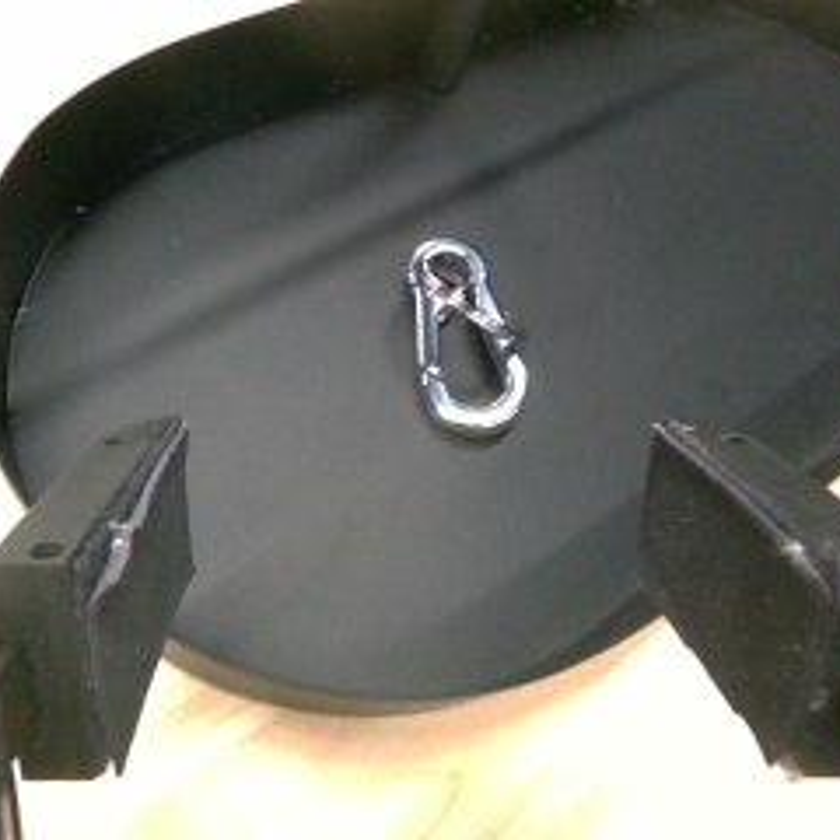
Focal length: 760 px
Ignore everything else; how wide is the silver carabiner clip, in metres? Number only. 0.022
Determine whether the silver carabiner clip or the black tray is closer to the camera. silver carabiner clip
